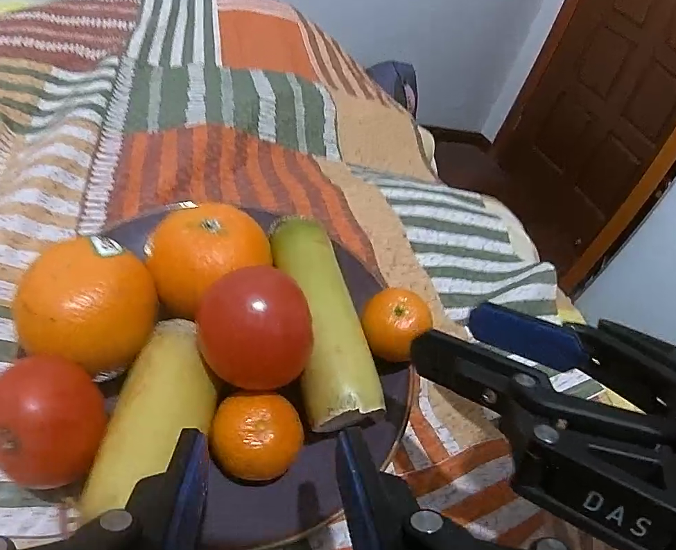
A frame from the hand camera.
In camera coordinates, pixel (379, 307) has a depth of 19.2 cm.
The distance from the camera to pixel (453, 210) exceeds that to pixel (212, 467) by 19.3 cm.
The distance from the camera to pixel (429, 345) is 14.9 cm.
Comparing how far pixel (209, 209) and pixel (564, 117) are from the camera, the farther is pixel (564, 117).
Pixel (100, 336) has a depth from the camera of 14.4 cm.
The direct distance between pixel (379, 307) and pixel (212, 467) works out to 10.1 cm.
The real-world distance between pixel (564, 117) and pixel (453, 210) is approximately 179.8 cm.
